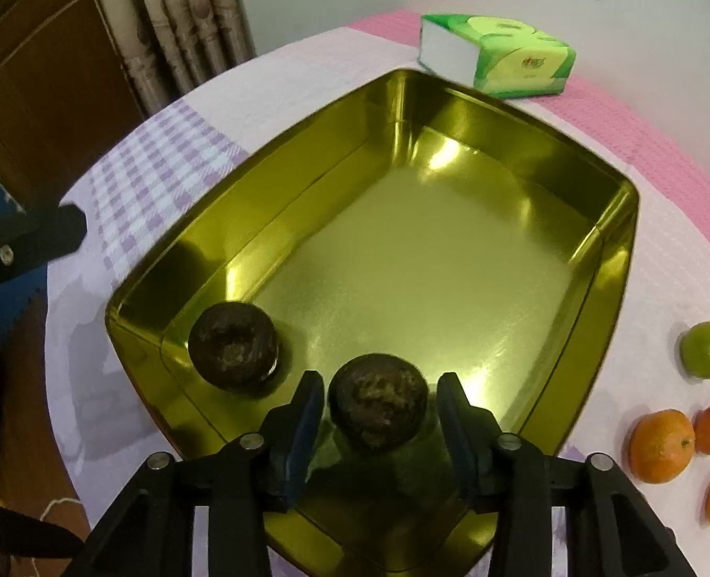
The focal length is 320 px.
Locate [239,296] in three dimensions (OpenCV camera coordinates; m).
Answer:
(-0.067, 0.004, 0.178)

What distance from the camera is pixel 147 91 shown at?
723 millimetres

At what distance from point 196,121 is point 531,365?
36.8 cm

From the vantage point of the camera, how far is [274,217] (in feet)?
0.659

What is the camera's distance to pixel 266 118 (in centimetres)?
26.3

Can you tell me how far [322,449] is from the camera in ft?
0.442

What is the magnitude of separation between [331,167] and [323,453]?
0.591ft

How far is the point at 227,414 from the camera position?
148mm

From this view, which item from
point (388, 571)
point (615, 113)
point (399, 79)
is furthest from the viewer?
point (615, 113)

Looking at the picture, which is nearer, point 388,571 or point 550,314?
point 388,571

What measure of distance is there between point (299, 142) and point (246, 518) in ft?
0.634

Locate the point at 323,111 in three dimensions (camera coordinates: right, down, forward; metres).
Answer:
(-0.022, -0.114, 0.186)

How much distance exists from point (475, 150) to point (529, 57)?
0.409ft

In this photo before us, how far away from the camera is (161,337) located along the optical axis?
0.159m

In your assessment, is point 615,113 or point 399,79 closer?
point 399,79

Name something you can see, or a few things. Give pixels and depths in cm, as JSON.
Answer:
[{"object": "gold-lined tin", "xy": [612, 234], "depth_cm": 15.2}, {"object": "green tissue pack", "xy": [497, 53], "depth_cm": 19.7}]

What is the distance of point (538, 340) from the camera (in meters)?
0.147

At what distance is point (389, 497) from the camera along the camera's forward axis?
0.122 meters
